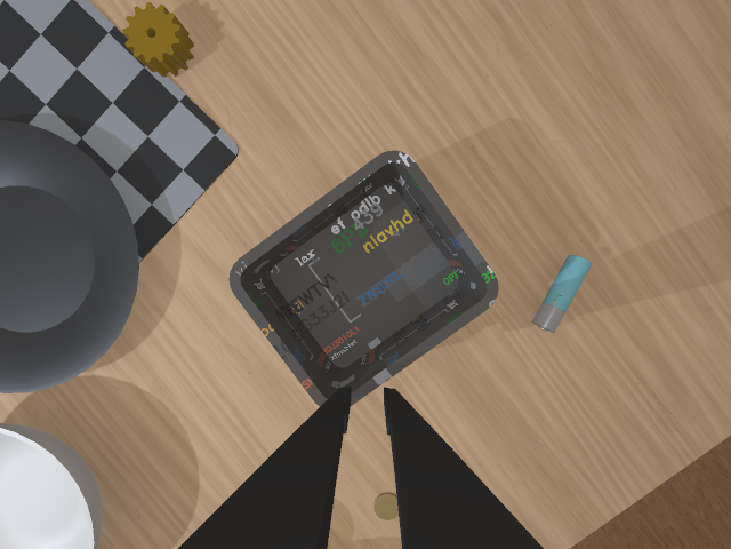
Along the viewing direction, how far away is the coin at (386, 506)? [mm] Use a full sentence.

The estimated depth of the coin at (386, 506) from the camera is 214 millimeters.

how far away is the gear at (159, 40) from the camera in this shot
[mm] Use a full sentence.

The camera is separated from the gear at (159, 40) by 185 millimeters.

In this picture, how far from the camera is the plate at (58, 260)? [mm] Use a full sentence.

The plate at (58, 260) appears at a camera distance of 204 millimeters.

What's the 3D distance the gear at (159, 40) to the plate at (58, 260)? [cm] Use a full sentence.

The direct distance between the gear at (159, 40) and the plate at (58, 260) works out to 15.4 centimeters.

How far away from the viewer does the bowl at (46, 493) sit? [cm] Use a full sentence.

From the lens, the bowl at (46, 493) is about 21.3 centimeters away.

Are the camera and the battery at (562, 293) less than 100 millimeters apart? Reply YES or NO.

NO

